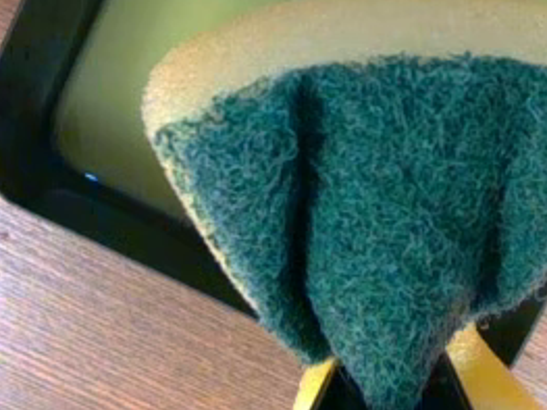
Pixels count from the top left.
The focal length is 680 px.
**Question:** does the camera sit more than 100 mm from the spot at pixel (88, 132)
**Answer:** Yes.

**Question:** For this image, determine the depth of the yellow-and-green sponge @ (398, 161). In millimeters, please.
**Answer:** 66

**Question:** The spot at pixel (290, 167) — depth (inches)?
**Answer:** 2.7

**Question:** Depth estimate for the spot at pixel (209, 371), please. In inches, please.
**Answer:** 10.7

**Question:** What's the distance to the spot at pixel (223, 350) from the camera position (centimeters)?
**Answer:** 26.9

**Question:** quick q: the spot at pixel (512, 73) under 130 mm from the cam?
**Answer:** Yes.

